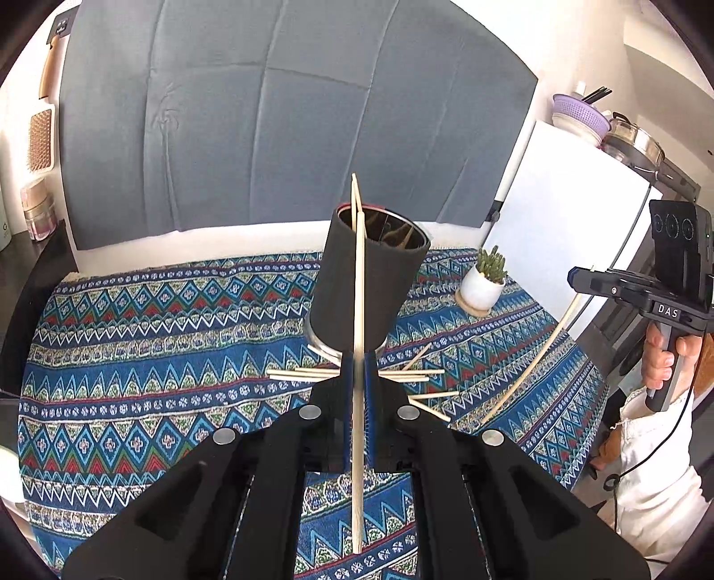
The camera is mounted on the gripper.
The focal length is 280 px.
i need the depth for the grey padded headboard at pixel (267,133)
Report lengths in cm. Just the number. 40.8
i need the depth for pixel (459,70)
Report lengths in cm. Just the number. 46.1
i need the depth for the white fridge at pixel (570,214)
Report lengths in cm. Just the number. 66.7
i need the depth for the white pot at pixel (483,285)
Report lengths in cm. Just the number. 45.5
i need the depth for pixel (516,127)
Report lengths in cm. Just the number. 66.5
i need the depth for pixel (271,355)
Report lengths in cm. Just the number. 31.2
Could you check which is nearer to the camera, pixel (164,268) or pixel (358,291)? pixel (358,291)
